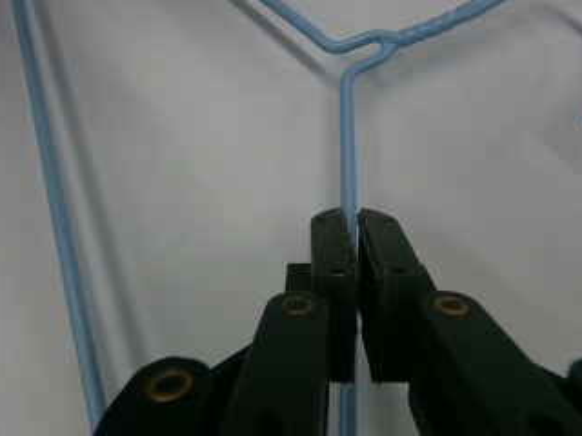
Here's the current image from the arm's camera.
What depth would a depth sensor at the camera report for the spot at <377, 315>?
2.9 inches

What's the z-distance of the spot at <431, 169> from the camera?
5.0 inches

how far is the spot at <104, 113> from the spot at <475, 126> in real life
5.1 inches

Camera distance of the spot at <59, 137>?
5.7 inches

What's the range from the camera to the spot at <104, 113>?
5.7 inches

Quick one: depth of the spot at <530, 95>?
5.2 inches

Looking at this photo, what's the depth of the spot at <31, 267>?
5.1 inches

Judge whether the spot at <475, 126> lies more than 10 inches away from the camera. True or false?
False

